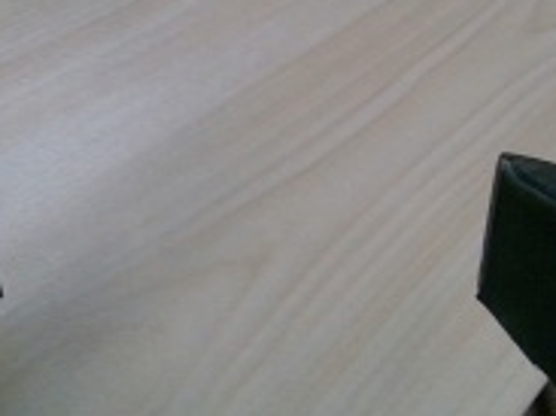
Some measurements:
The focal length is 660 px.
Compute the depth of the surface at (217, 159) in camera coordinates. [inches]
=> About 6.6 inches.
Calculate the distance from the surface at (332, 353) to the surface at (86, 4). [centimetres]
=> About 10.9 centimetres.
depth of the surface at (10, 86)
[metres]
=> About 0.150 metres.
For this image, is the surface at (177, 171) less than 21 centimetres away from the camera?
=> Yep.
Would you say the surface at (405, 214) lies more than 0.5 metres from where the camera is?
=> Nope.
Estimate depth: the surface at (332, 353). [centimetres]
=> About 16.3 centimetres.
